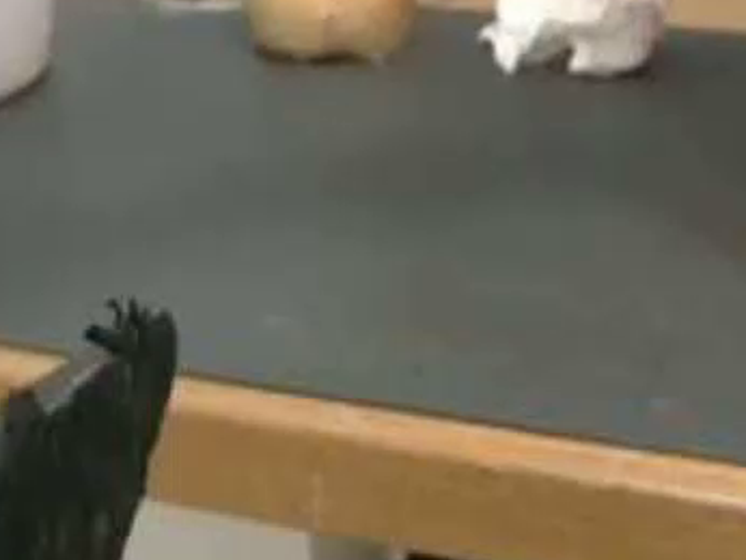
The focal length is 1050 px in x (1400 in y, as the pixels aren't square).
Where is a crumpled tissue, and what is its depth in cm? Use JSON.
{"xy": [574, 20], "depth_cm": 52.3}
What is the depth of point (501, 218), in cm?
38.7
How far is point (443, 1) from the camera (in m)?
0.69
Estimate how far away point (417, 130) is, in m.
0.46
